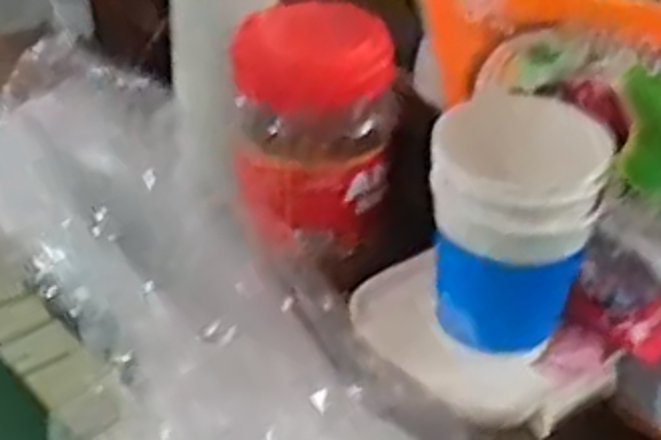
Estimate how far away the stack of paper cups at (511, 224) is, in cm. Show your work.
Endpoints: (521, 94), (521, 357)
Real size ≈ 11.3 cm
Apparent size = 357 - 94 = 263 px
Focal length ≈ 1180 px
Depth = focal length × real size / apparent size = 1180 × 11.3 / 263 = 50.7 cm
